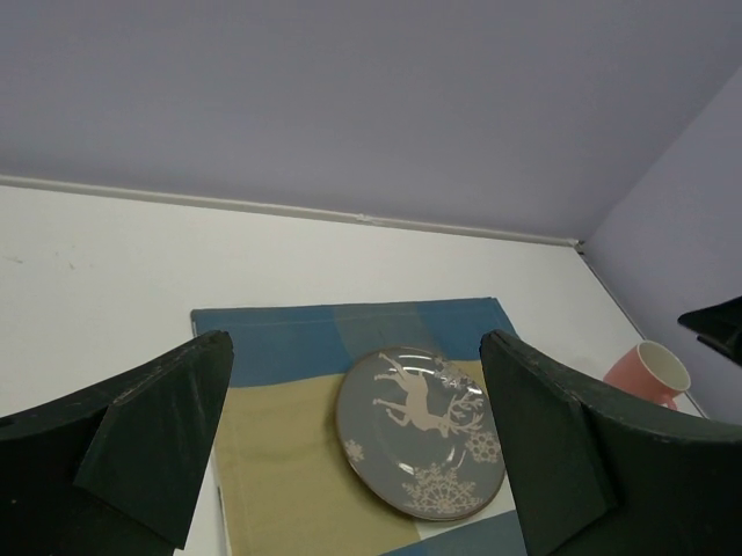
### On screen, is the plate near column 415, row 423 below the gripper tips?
Yes.

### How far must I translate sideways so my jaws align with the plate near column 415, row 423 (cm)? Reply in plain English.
Taken left-right from the claw, the plate is located 5.5 cm right.

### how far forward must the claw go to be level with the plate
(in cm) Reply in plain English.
In the pointing direction, the distance still to close between the jaws and the plate is 12.7 cm.

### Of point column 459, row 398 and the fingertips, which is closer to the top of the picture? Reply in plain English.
The fingertips are closer to the top edge than point column 459, row 398.

